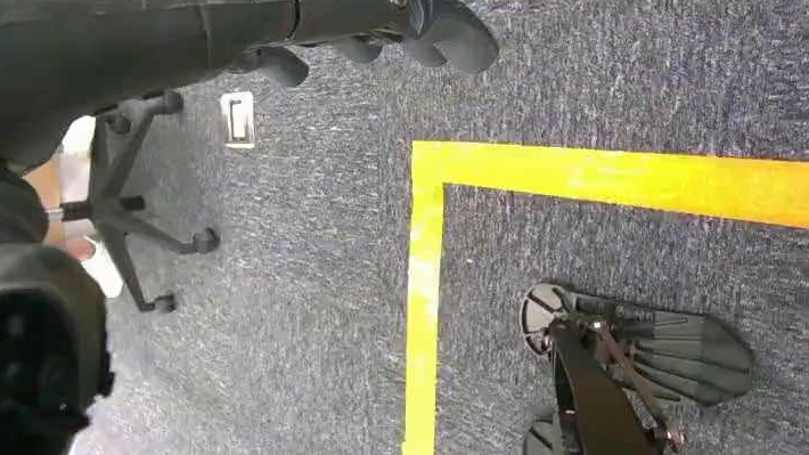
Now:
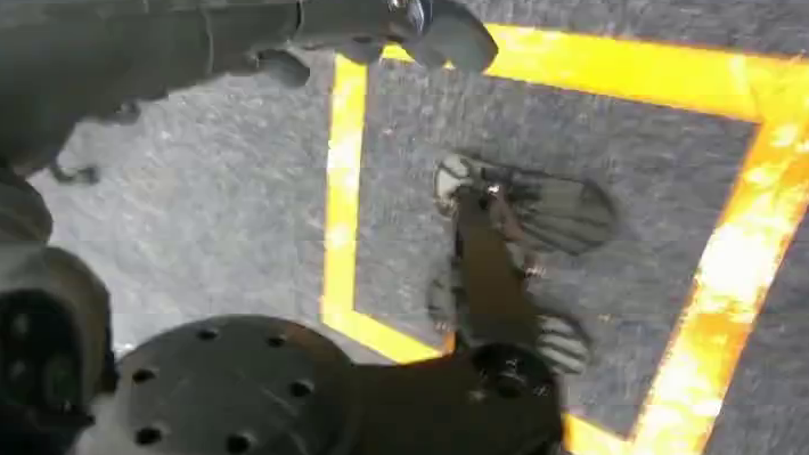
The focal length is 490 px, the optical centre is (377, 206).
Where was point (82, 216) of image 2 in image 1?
[158, 343]
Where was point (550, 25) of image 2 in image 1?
[642, 146]
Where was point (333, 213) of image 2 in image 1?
[412, 347]
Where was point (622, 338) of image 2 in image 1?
out of view
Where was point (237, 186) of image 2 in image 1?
[310, 316]
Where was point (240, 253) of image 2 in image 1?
[312, 388]
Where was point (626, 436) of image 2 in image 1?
out of view
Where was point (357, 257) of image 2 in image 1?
[438, 396]
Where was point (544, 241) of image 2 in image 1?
[666, 387]
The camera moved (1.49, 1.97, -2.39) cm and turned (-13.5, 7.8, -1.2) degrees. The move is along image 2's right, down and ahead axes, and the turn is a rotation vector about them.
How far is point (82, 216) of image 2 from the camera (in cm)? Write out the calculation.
Match in image 1: (158, 343)
Lens distortion: small
Without the rotation = (158, 343) rotated by (13.5, -7.8, 1.2) degrees = (80, 224)
Parallax in y = 224 - 216 = 8 px, too small to triangulate
Depth ≈ 103.1 cm
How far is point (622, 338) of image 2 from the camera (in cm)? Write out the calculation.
Match in image 1: out of view, so can't triangulate
Depth ≈ 49.0 cm
